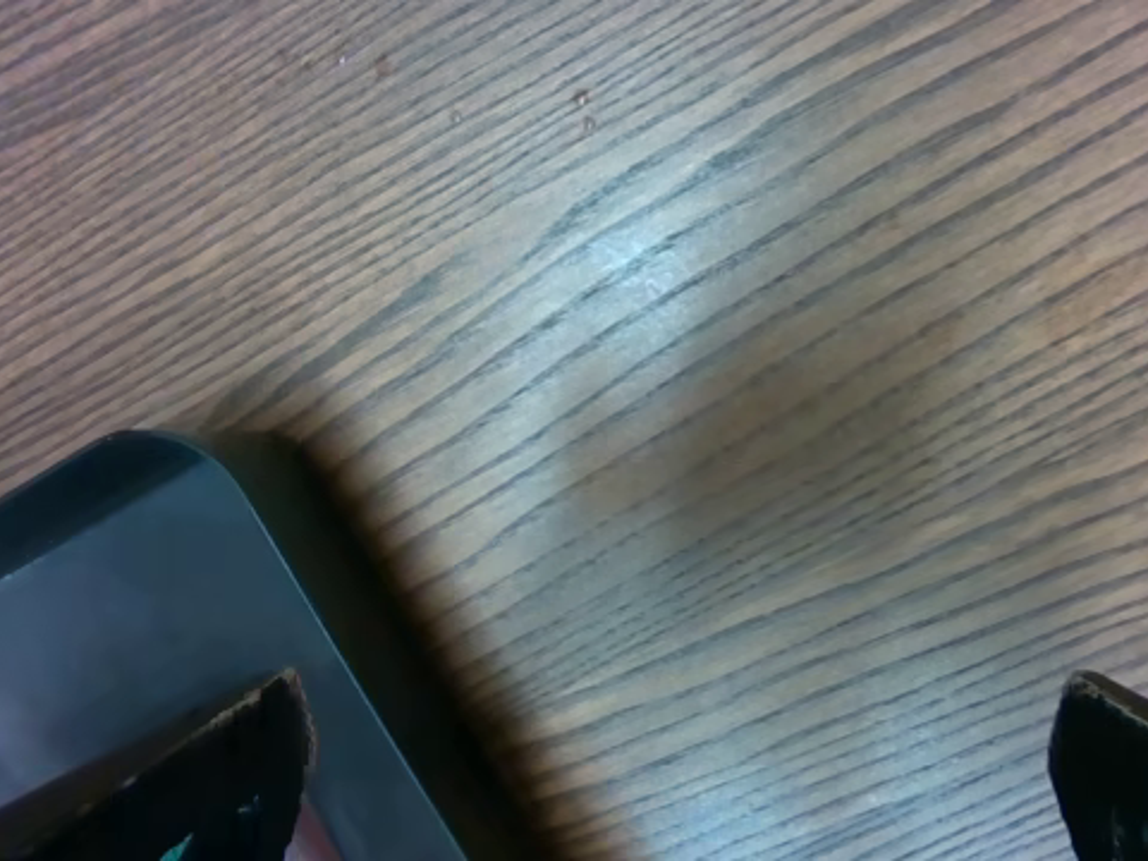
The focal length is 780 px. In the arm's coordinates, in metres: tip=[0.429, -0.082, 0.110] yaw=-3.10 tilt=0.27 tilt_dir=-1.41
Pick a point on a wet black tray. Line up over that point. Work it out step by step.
Wet black tray: pixel (161, 575)
Going straight down, the gripper lands at: (693, 490)
Gap right in the picture ≈ -0.149 m
Gap up in the picture ≈ -0.027 m
Picture right, in the arm's axes = (cos(yaw), sin(yaw)) = (cos(-3.10), sin(-3.10)) = (-0.999, -0.042)
Picture up, in the arm's axes = (-sin(yaw), cos(yaw)) = (0.042, -0.999)
Move = gap right * picture right + gap up * picture up = -0.149 * (-0.999, -0.042) + (-0.027) * (0.042, -0.999) = (0.148, 0.033) m
Goal = tip + move = (0.429, -0.082) + (0.148, 0.033) = (0.577, -0.049) m
Distance to move = sqrt(0.148^2 + 0.033^2) = 0.152 m
Lined up before moving (within 0.02 m)? 0.152 >= 0.02, so no
